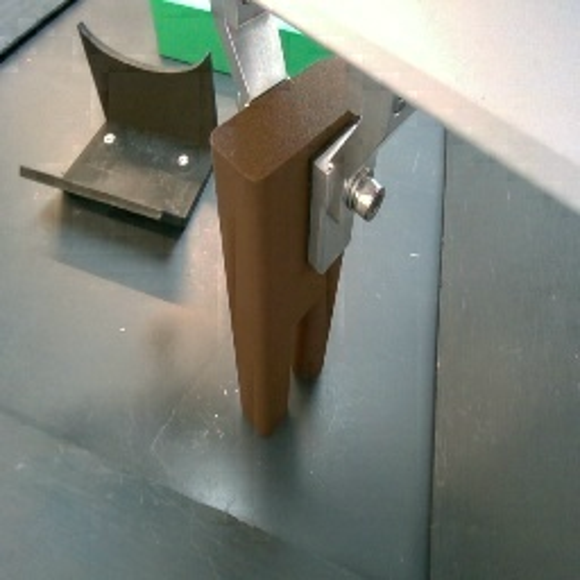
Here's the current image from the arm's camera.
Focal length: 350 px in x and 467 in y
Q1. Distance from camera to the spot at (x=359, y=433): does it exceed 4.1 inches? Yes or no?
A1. yes

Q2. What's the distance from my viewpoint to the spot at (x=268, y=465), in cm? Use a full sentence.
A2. Seen from the camera, the spot at (x=268, y=465) lies at a depth of 21.0 centimeters.

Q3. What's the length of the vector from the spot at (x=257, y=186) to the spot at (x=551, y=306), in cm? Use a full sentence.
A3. The actual distance between the spot at (x=257, y=186) and the spot at (x=551, y=306) is close to 18.3 centimeters.

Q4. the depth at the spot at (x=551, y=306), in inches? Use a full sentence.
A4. From where the picture was taken, the spot at (x=551, y=306) is about 7.7 inches away.

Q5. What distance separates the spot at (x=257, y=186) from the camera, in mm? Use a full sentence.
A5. Seen from the camera, the spot at (x=257, y=186) lies at a depth of 107 millimeters.

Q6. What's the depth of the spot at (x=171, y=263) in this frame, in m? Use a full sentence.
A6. Along the camera's viewing axis, the spot at (x=171, y=263) is 0.277 meters out.

